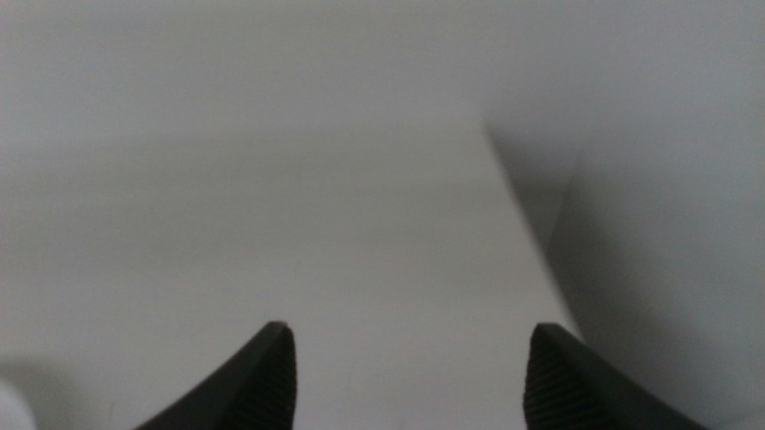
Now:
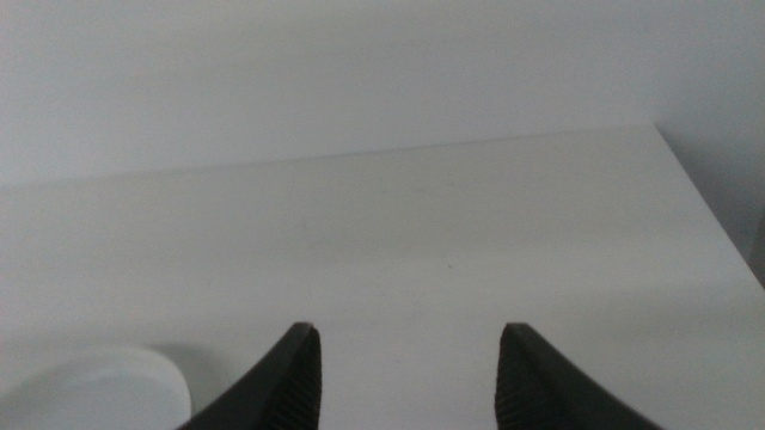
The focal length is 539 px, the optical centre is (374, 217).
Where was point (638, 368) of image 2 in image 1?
[456, 370]
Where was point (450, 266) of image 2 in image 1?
[301, 275]
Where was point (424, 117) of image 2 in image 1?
[275, 109]
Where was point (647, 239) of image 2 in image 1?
[469, 244]
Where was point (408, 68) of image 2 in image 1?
[256, 62]
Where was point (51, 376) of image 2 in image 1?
out of view
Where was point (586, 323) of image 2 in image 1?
[417, 329]
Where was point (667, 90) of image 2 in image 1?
[494, 93]
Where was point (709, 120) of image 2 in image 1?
[527, 119]
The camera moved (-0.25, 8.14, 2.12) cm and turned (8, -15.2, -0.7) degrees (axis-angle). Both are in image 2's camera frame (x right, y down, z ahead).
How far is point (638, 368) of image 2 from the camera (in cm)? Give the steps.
In image 1: (456, 370)
Lens distortion: small
Corrected for the turn = (456, 370) rotated by (-8, 15.2, 0.7) degrees = (619, 475)
Disparity in y = 475 - 368 = 107 px
Pixels from centre = 475 - 217 = 258 px
Depth = (focal length × move down - pixels from centre × move ahead) / disparity = (539 × 8.14 - 258 × 2.12) / 107 = (4387.46 - 546.96) / 107 = 3840.5 / 107 = 35.9 cm
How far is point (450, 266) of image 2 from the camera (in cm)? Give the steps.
In image 1: (301, 275)
Lens distortion: small
Corrected for the turn = (301, 275) rotated by (-8, 15.2, 0.7) degrees = (444, 353)
Disparity in y = 353 - 266 = 87 px
Pixels from centre = 353 - 217 = 136 px
Depth = (focal length × move down - pixels from centre × move ahead) / disparity = (539 × 8.14 - 136 × 2.12) / 87 = (4387.46 - 288.32) / 87 = 4099.14 / 87 = 47.1 cm
